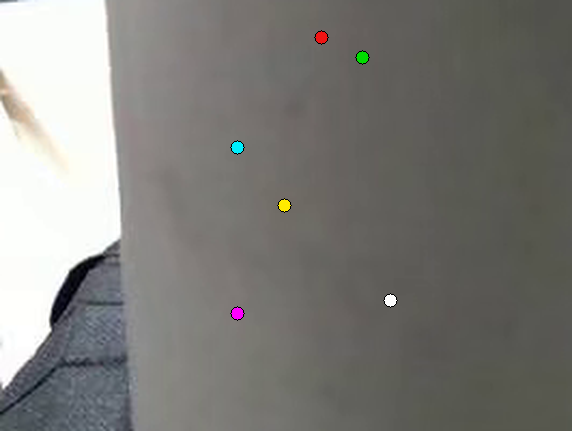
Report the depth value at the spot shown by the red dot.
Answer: Roughly 5.0 centimetres.
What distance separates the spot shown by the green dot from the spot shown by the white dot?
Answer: I get 1.5 centimetres.
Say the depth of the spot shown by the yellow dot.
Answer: About 5.4 centimetres.
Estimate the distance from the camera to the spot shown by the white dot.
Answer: It's roughly 5.4 centimetres from the lens.
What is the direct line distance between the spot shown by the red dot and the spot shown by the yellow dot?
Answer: ~1.1 centimetres
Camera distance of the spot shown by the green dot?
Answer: Looks like 4.9 centimetres.
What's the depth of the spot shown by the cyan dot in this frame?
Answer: Approximately 5.4 centimetres.
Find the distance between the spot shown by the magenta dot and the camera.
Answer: The depth is 5.8 centimetres.
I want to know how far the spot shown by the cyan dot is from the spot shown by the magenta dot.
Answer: I'd say 1.1 centimetres.
